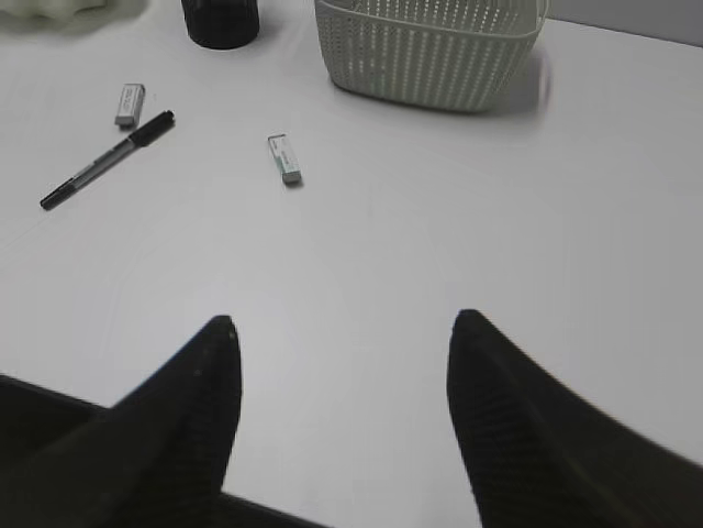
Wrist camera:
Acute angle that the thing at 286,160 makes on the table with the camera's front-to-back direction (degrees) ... 24
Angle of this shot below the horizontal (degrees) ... 56
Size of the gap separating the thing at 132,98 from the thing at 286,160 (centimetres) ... 12
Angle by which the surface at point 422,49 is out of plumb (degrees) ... 4
